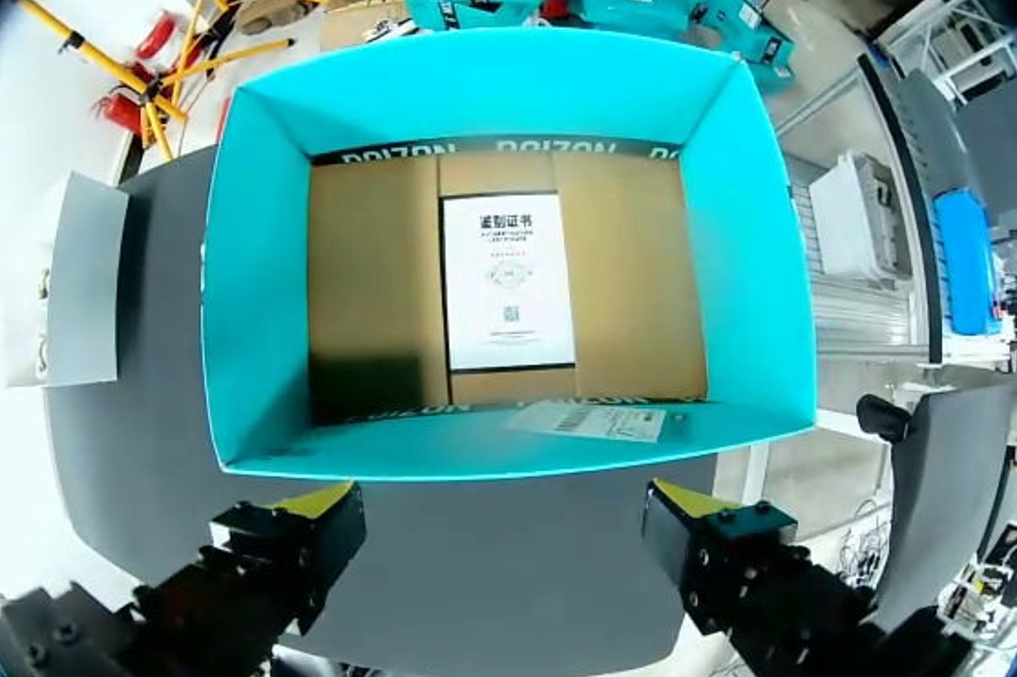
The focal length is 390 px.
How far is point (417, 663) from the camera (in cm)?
35.3
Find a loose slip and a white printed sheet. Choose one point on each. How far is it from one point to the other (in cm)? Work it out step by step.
Loose slip: pixel (588, 418), depth ≈ 26.8 cm
White printed sheet: pixel (506, 285), depth ≈ 34.8 cm
Difference in the image plane ≈ 12.4 cm
Depth difference = 34.8 - 26.8 = 8.0 cm
Distance = sqrt(difference in the image plane^2 + depth difference^2) = sqrt(12.4^2 + 8.0^2) = 14.8 cm
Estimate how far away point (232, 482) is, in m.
0.347
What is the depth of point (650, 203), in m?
0.344
